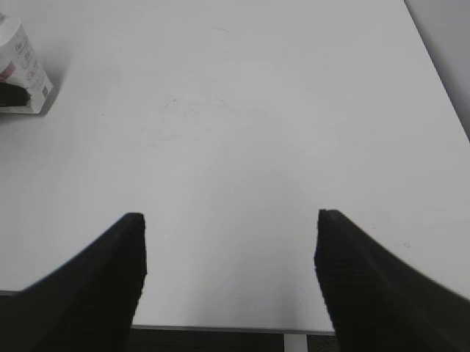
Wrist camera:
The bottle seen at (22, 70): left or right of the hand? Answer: left
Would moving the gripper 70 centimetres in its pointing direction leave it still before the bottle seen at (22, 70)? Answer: no
